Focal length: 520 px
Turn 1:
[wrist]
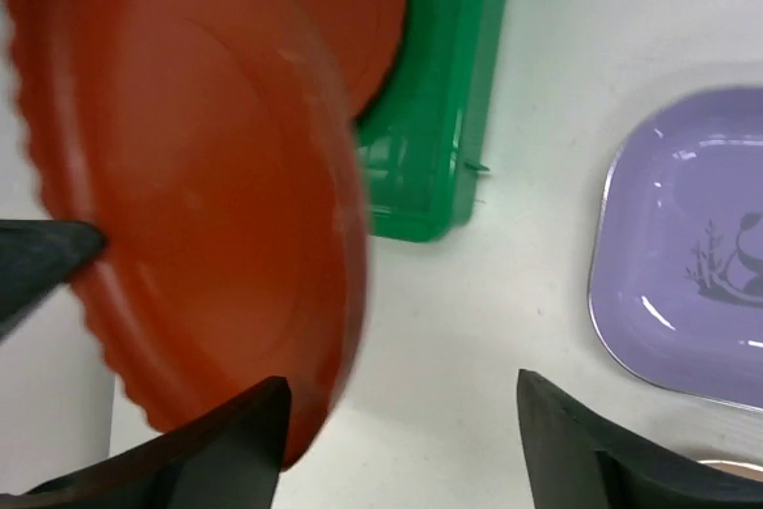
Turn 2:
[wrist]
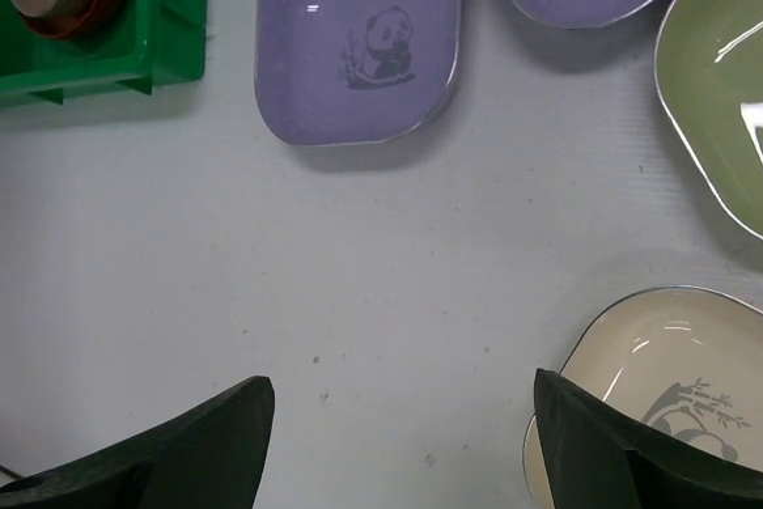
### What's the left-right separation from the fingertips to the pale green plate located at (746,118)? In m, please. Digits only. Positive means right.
+0.161

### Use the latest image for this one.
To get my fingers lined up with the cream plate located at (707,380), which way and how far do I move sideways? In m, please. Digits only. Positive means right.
+0.149

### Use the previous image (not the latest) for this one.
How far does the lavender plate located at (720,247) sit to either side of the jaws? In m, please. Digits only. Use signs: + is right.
+0.160

